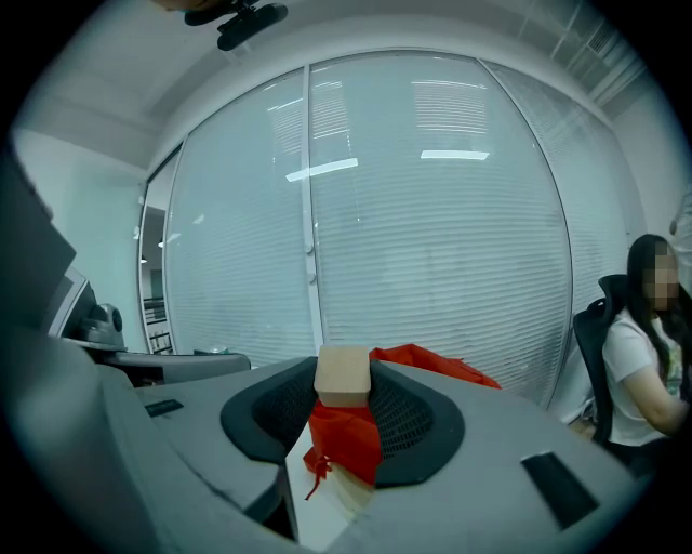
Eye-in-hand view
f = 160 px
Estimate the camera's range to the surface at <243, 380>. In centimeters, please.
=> 6.4cm
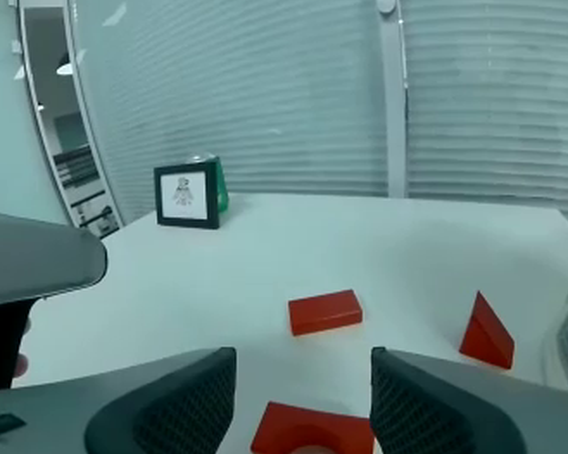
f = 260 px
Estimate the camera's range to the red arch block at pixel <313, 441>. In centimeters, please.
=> 12.0cm
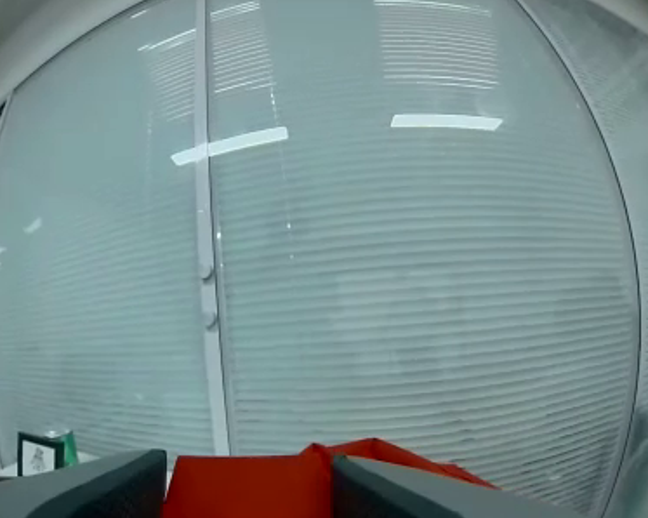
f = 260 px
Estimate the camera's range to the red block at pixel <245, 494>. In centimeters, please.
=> 7.8cm
